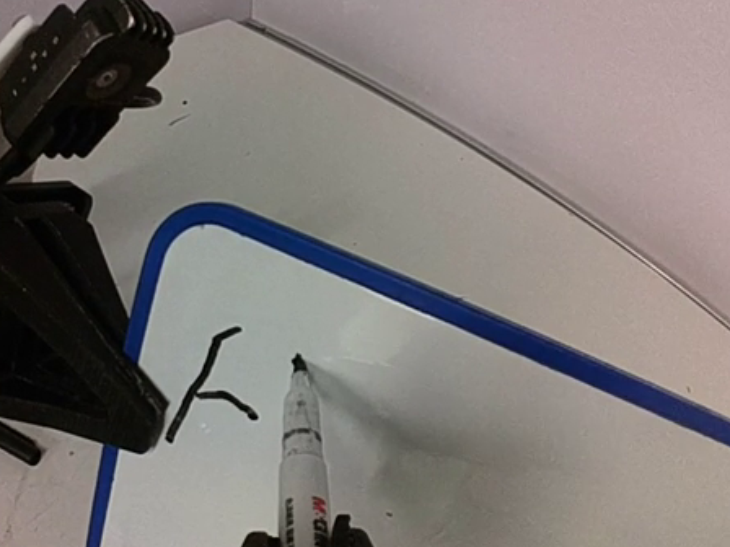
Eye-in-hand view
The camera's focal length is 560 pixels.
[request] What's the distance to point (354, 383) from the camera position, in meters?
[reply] ~0.143 m
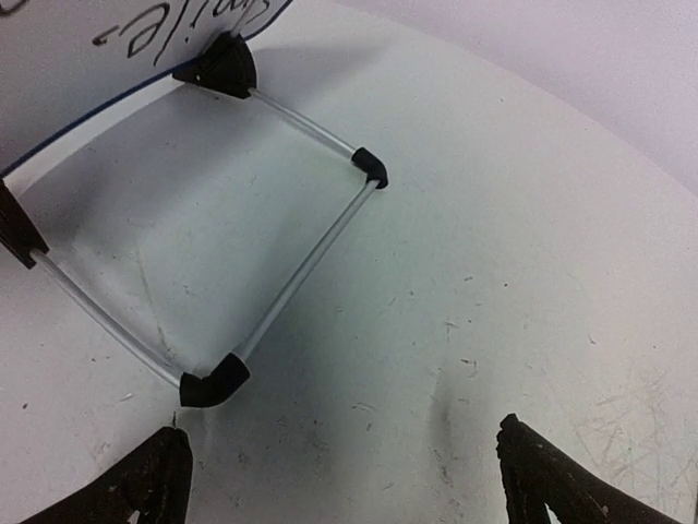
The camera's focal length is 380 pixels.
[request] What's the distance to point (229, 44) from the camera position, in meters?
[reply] ~0.200 m
